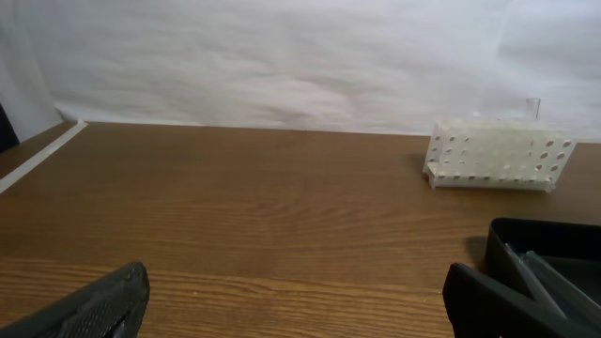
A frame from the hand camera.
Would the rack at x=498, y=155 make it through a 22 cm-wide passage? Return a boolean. True
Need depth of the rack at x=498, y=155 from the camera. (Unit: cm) 43.1 cm
